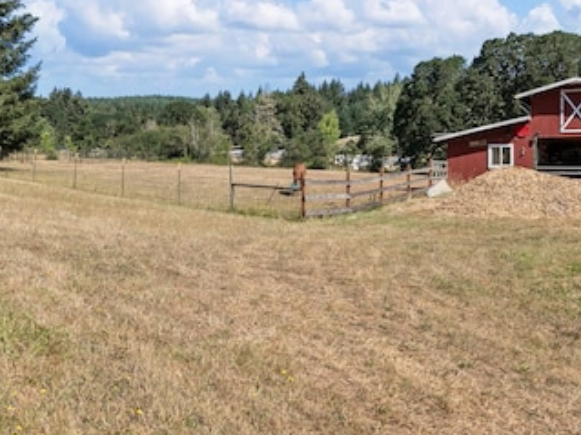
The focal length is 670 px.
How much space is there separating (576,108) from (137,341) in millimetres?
31751

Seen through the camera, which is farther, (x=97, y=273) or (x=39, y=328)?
(x=97, y=273)

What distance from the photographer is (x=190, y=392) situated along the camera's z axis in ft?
19.7

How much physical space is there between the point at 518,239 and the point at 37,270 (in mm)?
11857

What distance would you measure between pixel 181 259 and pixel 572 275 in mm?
7278

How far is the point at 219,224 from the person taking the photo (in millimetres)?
19642

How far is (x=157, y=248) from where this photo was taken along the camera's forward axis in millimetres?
14085

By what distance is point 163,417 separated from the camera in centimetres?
542

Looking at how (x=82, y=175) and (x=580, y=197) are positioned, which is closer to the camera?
(x=580, y=197)

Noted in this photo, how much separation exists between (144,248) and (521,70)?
57.9m

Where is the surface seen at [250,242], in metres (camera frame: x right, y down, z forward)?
(-0.99, 0.60, 16.53)

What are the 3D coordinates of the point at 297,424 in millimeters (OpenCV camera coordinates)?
(58, 1693, 5631)

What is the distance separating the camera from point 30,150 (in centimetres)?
4254

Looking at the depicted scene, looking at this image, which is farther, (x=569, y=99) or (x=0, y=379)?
(x=569, y=99)

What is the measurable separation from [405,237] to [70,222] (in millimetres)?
8778

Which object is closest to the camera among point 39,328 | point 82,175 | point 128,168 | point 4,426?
point 4,426

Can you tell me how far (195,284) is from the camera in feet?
35.4

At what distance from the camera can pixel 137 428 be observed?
17.0ft

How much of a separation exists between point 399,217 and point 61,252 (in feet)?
44.2

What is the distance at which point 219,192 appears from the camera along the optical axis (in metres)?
35.8

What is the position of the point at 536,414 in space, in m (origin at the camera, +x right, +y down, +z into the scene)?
(2.22, 1.76, 6.20)

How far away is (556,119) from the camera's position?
112 feet

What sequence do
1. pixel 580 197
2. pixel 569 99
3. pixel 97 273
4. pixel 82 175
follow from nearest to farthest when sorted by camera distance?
pixel 97 273
pixel 580 197
pixel 569 99
pixel 82 175
